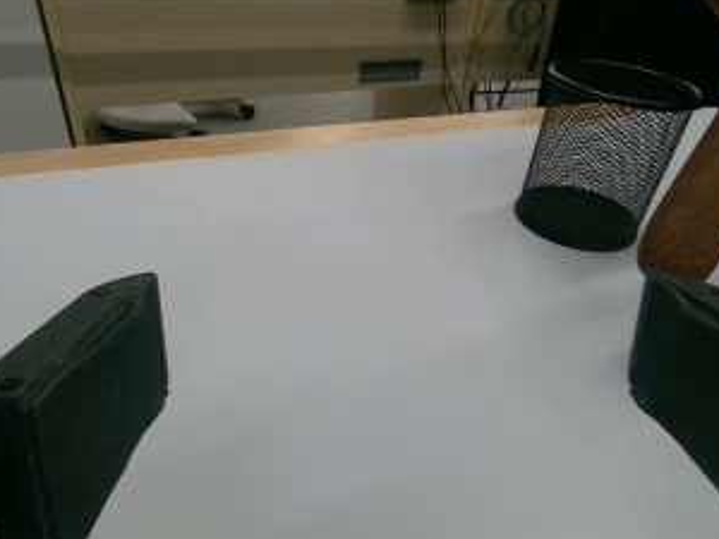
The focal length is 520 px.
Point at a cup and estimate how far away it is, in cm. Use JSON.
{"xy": [621, 106], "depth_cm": 28.3}
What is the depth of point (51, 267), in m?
0.278
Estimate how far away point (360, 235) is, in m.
0.327
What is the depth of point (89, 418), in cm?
6.8
